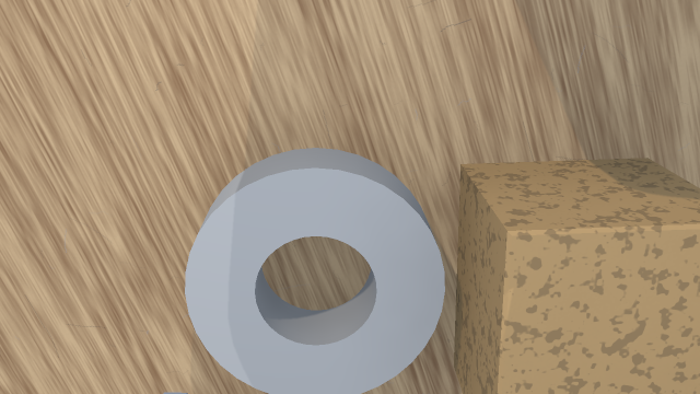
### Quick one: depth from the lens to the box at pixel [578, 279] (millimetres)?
approx. 138 mm

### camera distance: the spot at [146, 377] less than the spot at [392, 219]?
no

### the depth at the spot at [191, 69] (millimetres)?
approx. 169 mm

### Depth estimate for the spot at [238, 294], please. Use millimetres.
approx. 170 mm

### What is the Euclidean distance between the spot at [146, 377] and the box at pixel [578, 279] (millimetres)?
approx. 132 mm

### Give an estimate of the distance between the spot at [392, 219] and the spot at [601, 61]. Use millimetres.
approx. 70 mm

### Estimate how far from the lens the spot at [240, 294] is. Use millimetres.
approx. 170 mm

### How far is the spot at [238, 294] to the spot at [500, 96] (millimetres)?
approx. 87 mm

